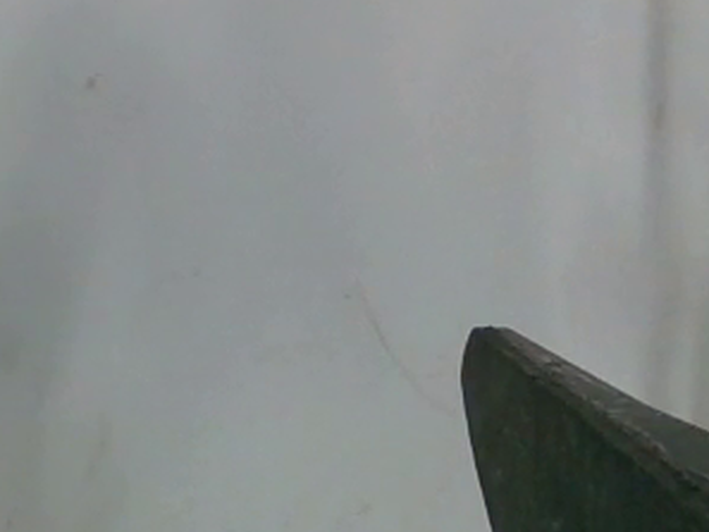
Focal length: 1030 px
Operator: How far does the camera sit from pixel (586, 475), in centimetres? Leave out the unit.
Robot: 11.2
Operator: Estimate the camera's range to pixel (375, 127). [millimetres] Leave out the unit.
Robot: 286
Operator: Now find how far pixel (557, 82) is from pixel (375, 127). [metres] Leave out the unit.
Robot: 0.058
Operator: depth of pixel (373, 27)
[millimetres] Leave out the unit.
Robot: 305
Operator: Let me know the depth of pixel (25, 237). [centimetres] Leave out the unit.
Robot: 24.8
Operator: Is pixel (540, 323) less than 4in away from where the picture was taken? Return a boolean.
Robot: False
